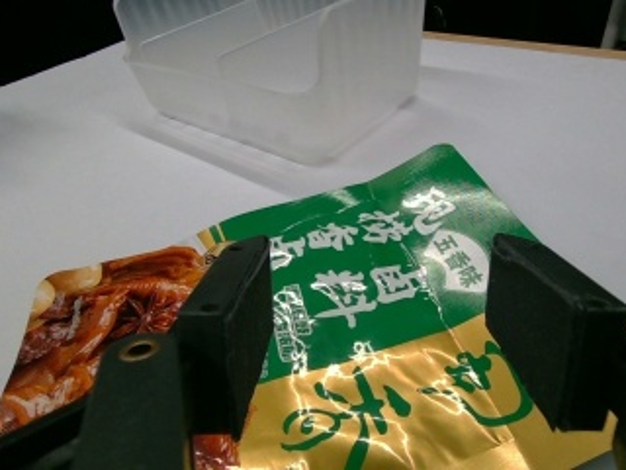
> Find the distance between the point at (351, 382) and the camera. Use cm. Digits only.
15.4
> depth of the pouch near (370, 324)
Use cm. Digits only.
16.9
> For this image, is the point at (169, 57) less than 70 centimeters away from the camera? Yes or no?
Yes
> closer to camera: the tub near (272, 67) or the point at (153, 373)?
point at (153, 373)
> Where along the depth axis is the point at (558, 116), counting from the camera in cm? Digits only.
28.0
